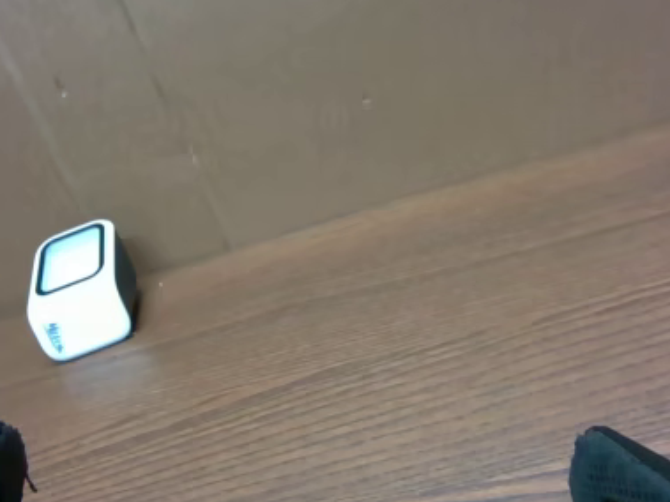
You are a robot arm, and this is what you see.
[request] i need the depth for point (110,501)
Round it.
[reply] about 36 cm
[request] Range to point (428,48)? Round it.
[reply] about 56 cm
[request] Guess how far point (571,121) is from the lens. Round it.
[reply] about 59 cm
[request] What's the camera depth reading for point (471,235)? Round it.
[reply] about 52 cm
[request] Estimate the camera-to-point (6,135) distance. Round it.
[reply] about 60 cm
